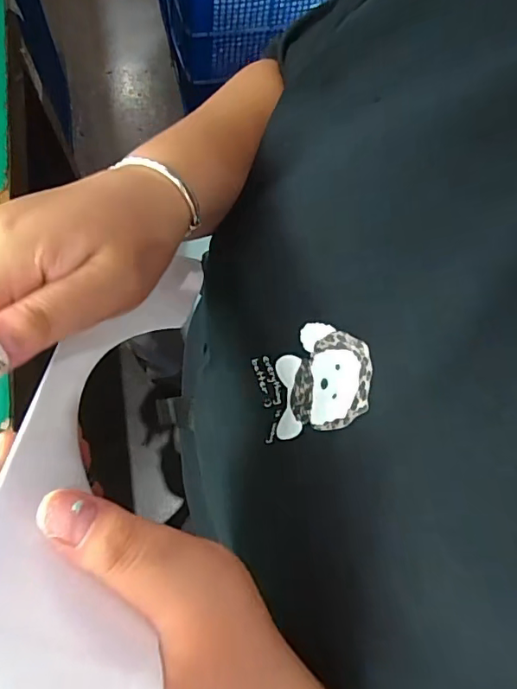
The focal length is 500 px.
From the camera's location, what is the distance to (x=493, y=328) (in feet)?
0.64

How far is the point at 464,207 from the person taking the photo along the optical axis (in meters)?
0.20

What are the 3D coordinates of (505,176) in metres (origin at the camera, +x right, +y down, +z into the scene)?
(0.089, -0.063, 0.186)

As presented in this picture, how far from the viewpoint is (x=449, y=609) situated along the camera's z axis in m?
0.20

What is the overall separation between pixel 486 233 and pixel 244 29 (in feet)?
3.71

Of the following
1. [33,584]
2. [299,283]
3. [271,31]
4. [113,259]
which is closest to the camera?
[33,584]

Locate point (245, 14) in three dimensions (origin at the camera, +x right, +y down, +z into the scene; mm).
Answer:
(-28, -751, 1032)

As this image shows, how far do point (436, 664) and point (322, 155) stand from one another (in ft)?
0.68

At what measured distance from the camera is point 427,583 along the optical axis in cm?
20.0

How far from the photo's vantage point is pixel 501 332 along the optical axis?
19.4cm

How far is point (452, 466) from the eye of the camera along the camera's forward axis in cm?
19.8

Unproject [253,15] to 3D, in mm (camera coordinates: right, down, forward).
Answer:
(-10, -753, 1040)

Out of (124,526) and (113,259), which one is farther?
(113,259)

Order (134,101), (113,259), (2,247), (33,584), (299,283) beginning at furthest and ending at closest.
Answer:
(134,101)
(299,283)
(113,259)
(2,247)
(33,584)

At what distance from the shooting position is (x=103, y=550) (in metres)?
0.16

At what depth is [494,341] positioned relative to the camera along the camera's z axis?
195mm

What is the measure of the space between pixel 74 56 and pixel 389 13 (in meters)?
1.50

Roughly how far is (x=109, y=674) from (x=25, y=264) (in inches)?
5.23

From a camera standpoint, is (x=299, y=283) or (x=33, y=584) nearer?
(x=33, y=584)

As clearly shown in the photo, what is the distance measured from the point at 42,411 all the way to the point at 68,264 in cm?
5.8

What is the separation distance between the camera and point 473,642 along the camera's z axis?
0.623 ft

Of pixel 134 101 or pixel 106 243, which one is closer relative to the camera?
pixel 106 243

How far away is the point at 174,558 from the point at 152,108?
4.601 feet
